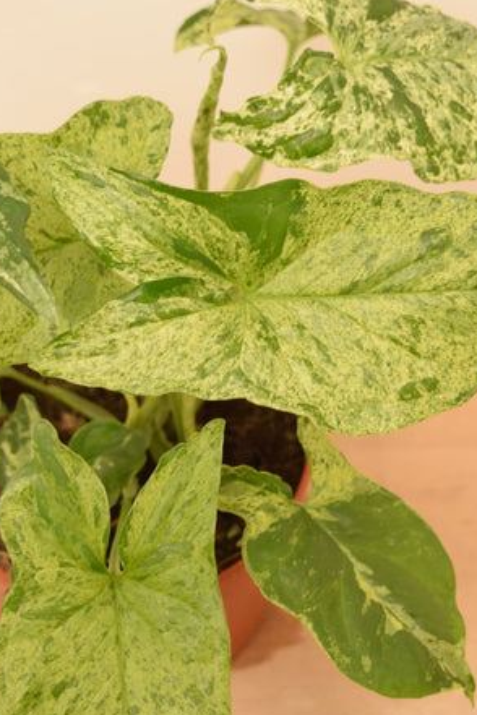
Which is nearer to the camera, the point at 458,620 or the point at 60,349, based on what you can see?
the point at 60,349

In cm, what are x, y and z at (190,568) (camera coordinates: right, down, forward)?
(-2, 9, 47)

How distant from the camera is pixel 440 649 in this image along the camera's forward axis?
0.53m

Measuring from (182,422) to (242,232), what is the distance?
0.24 metres

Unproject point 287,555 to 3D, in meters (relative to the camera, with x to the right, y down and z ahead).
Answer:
(0.02, 0.09, 0.54)

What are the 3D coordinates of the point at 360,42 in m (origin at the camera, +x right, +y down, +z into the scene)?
(0.06, -0.14, 0.51)

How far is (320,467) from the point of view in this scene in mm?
571

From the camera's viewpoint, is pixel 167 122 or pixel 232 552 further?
pixel 232 552

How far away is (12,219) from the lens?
1.41 feet

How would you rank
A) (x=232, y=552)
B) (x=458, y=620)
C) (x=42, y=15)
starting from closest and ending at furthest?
(x=458, y=620), (x=232, y=552), (x=42, y=15)

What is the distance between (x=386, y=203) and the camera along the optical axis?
0.45 m

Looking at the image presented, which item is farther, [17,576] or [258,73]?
[258,73]

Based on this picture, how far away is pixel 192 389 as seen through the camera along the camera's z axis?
422 mm

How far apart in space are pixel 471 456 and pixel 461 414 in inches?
1.4

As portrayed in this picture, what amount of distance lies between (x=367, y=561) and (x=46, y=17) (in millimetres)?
503

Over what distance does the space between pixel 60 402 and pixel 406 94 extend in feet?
1.14

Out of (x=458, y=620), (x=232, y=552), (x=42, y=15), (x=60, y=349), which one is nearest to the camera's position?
(x=60, y=349)

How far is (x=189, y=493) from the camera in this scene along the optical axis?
48 cm

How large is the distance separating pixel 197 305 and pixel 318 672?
1.27ft

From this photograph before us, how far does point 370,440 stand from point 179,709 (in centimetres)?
40

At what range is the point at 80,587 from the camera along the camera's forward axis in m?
0.48

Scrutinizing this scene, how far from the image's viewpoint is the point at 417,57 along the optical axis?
0.50m

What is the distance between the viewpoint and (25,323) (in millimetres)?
496
